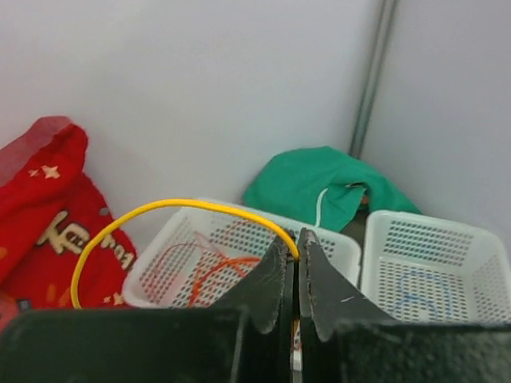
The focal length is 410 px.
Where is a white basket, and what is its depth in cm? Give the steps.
Location: (431, 269)
Endpoints: (363, 265), (509, 267)
Apparent size = sqrt((509 - 363)^2 + (267 - 265)^2) = 146 px
Actual size ≈ 27.2 cm
Depth = focal length * actual size / apparent size = 410 * 27.2 / 146 = 76.4 cm
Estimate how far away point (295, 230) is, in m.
0.771
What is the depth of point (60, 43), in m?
0.544
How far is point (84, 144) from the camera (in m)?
0.537
